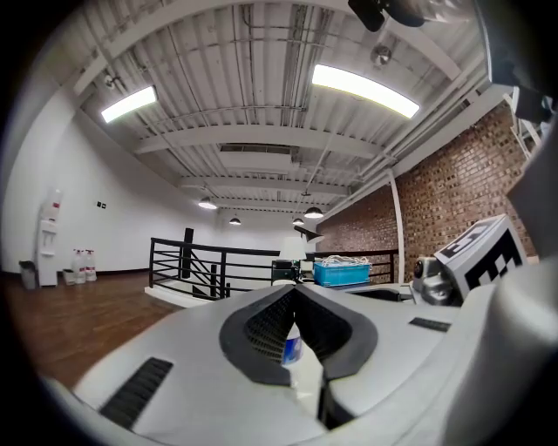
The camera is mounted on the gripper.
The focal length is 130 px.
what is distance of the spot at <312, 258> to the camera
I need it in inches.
55.6 inches
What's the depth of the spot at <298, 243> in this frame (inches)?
38.2 inches
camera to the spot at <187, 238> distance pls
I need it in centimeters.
258.7 centimeters
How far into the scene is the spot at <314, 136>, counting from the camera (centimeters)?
187.0 centimeters
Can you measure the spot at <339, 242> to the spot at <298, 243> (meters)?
3.439 meters
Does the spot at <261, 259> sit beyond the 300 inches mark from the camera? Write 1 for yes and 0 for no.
0
